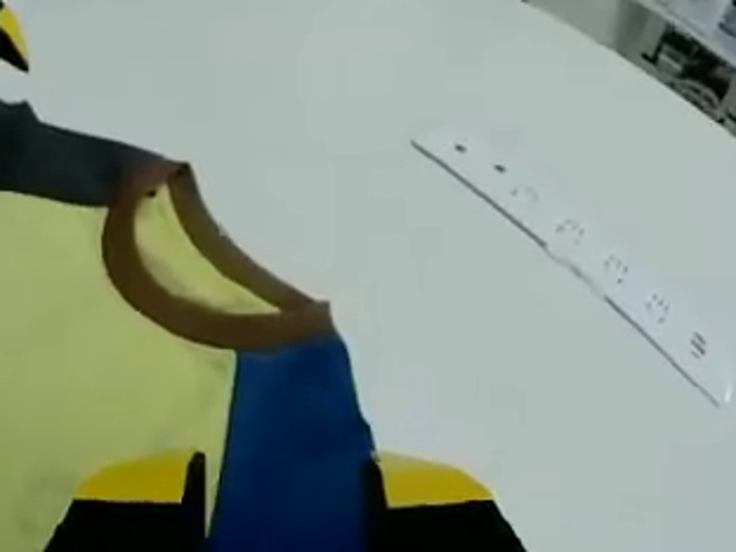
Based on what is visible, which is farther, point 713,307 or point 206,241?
point 713,307

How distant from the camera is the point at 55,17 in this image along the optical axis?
401mm

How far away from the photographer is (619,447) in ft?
0.74

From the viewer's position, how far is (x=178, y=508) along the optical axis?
0.267 ft

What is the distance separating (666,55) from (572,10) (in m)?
2.72

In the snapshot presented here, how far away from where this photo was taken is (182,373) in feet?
0.65

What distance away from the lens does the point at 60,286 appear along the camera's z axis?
206mm

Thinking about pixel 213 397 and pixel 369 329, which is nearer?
pixel 213 397

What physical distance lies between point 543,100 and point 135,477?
1.670 feet

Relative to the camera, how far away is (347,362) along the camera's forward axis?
220 millimetres

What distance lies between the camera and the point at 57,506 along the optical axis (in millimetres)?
144

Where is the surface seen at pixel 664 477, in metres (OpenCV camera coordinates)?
(0.163, 0.109, 0.219)

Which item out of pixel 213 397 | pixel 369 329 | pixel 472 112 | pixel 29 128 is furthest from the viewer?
pixel 472 112

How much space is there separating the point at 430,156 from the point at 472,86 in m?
0.16

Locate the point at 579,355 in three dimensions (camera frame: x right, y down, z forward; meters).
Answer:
(0.120, 0.045, 0.262)

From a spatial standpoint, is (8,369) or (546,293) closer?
(8,369)

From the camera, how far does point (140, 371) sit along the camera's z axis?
0.19m

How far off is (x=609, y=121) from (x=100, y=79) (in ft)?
1.68

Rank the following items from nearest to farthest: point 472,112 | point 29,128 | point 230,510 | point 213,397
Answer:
point 230,510
point 213,397
point 29,128
point 472,112

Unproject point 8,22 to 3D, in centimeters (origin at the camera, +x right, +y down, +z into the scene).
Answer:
(-23.4, -16.9, 23.6)

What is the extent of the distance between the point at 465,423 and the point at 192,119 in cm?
26.6

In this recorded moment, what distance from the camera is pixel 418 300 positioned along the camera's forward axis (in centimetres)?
26.1

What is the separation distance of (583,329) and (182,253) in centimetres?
22.8
